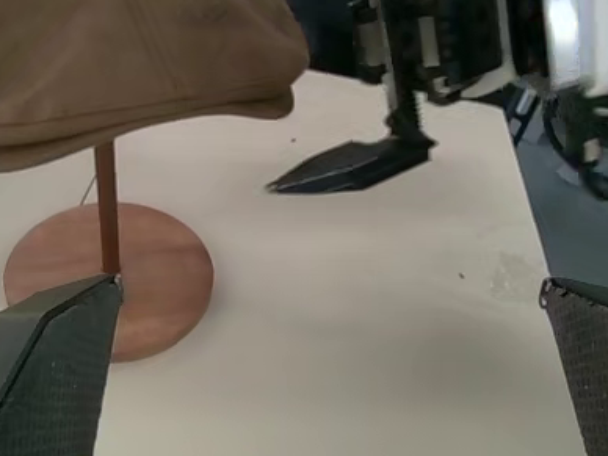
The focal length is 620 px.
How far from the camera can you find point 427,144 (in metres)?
0.296

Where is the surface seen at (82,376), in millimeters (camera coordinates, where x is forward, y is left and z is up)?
(83, 31, -21)

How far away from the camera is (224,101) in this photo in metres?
0.268

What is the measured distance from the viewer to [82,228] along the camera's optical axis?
44.1cm

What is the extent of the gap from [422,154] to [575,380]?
21.3 cm

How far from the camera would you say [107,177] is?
14.27 inches

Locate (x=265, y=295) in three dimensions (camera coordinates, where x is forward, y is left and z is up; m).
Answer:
(0.444, 0.028, -0.049)

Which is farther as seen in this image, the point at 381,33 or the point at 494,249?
the point at 494,249

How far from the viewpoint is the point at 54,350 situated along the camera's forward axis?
0.242ft

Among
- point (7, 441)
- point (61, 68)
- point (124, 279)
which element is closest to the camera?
point (7, 441)

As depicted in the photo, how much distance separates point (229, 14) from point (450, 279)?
0.978 feet

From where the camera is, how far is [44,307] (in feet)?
0.252

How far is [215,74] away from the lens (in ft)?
0.868

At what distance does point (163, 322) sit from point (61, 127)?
18.2 cm

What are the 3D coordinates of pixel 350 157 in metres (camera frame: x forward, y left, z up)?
(0.305, -0.022, 0.034)

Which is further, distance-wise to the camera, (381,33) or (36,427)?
(381,33)

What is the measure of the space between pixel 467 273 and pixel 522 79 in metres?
0.240

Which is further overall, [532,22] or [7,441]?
[532,22]

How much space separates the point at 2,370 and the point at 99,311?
0.028 metres

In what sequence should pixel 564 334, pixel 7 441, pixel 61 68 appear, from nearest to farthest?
pixel 7 441 → pixel 564 334 → pixel 61 68

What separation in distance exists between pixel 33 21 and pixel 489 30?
189 millimetres

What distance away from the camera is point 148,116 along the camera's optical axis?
0.256 m

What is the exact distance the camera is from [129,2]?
25.3cm
